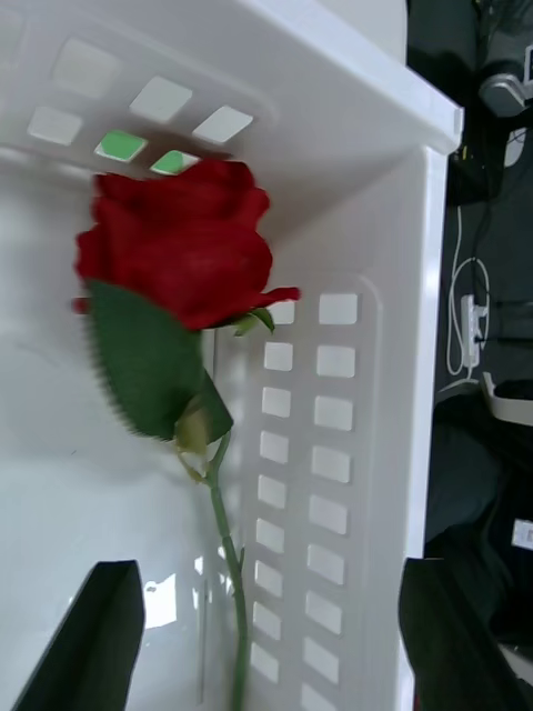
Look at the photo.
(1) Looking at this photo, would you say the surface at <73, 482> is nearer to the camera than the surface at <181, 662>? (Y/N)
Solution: Y
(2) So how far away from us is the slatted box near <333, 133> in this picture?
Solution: 169 millimetres
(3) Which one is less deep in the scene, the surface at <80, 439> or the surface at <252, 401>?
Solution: the surface at <80, 439>
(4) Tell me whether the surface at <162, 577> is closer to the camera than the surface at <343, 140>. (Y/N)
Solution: N
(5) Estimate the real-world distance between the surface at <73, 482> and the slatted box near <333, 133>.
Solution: 186 millimetres
